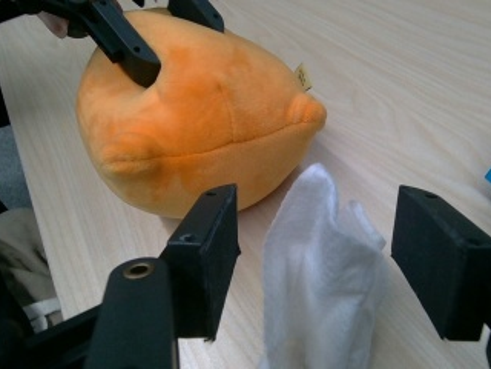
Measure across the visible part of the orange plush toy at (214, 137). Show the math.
Physical size ≈ 12.1 cm
Endpoints: (91, 60), (282, 180)
Size in the image = √((282 - 91)² + (180 - 60)²) = 226 px
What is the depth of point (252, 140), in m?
0.164
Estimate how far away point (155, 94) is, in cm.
15.3
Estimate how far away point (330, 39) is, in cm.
32.9
